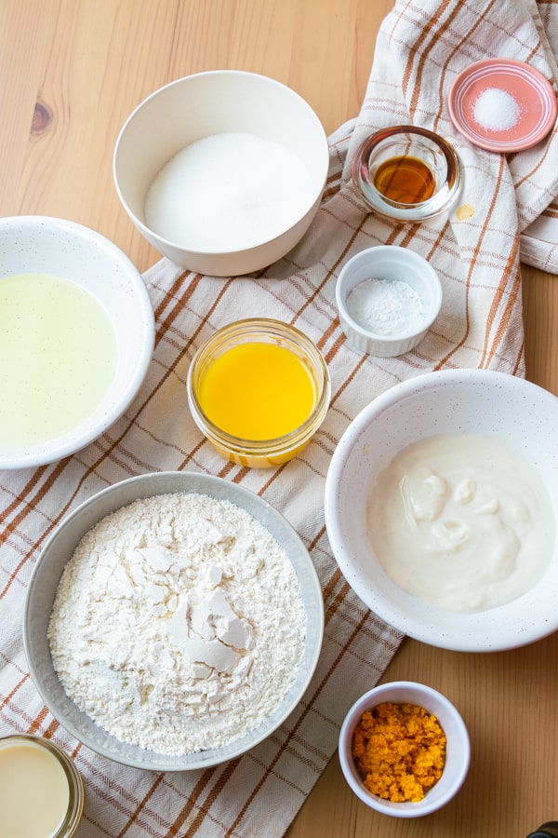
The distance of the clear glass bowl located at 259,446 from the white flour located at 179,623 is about 4.5 in.
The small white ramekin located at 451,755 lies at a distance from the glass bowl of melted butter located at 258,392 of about 9.7 in.
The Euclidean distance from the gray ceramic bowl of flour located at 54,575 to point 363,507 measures 7.4 in.
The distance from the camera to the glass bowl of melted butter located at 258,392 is 31.6 in.
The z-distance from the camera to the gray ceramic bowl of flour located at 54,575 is 30.0 in.
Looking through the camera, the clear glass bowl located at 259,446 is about 30.0 in away.
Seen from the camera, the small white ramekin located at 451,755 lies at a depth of 29.1 in.
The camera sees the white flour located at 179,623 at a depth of 28.5 in.
